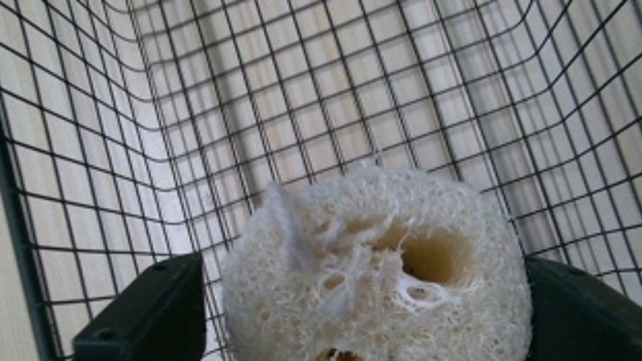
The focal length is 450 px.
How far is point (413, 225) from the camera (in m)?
0.082
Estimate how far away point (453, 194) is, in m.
0.082
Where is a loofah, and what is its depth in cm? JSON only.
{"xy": [378, 304], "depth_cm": 8.4}
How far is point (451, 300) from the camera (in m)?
0.084
